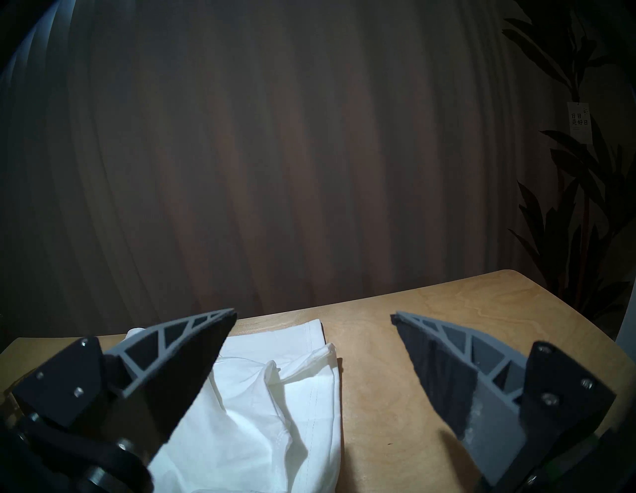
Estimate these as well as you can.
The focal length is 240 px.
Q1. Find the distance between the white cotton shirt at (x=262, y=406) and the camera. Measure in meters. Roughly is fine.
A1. roughly 0.20 metres

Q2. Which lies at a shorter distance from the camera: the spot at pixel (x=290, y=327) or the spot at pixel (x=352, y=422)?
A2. the spot at pixel (x=352, y=422)

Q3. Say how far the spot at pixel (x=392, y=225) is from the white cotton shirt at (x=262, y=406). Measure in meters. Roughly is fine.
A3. roughly 0.76 metres

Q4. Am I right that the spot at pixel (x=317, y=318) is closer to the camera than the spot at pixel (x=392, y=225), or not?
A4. yes

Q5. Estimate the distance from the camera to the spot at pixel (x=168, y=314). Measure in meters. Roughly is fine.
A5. roughly 0.99 metres

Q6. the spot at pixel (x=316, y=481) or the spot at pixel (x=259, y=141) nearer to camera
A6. the spot at pixel (x=316, y=481)

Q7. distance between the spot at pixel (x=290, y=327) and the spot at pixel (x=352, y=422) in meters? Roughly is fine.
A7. roughly 0.17 metres

